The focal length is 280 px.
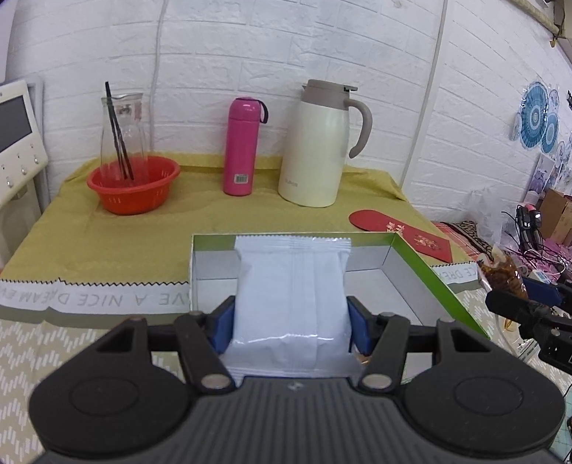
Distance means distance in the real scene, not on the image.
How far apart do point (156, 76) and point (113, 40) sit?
0.142 metres

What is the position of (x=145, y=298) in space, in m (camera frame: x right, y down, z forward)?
(-0.167, 0.078, 0.287)

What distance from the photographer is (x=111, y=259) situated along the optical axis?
0.330 meters

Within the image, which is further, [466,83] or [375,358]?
[466,83]

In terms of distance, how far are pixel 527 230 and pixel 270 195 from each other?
1023 millimetres

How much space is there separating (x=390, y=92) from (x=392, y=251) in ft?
1.464

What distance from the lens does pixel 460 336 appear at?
0.077 metres

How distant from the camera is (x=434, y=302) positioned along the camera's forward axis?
0.974 ft

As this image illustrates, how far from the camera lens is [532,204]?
1.002 meters

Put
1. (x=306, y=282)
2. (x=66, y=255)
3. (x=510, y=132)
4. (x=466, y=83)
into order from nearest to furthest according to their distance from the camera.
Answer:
(x=306, y=282) < (x=66, y=255) < (x=466, y=83) < (x=510, y=132)

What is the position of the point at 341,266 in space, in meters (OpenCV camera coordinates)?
(0.033, 0.020, 0.160)

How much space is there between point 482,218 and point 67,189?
48.89 inches

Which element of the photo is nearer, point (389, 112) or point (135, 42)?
point (135, 42)

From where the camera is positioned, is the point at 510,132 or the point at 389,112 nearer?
the point at 389,112

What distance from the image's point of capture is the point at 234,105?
478 millimetres

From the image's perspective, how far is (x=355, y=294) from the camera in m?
0.351

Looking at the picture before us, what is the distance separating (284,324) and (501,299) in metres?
0.155

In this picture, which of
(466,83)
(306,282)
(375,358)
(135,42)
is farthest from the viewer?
(466,83)

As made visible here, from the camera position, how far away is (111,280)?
0.297 m

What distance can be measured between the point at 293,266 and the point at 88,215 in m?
0.446

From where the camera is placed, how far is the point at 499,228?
722 mm

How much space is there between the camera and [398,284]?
0.365 m

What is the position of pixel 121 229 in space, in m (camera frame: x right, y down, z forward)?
(-0.269, -0.005, 0.391)
